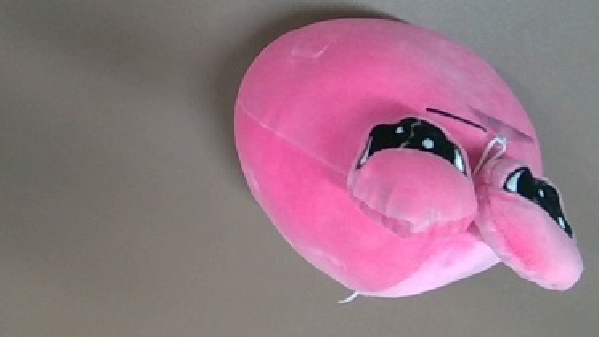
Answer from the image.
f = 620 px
true width of the toy: 162 mm
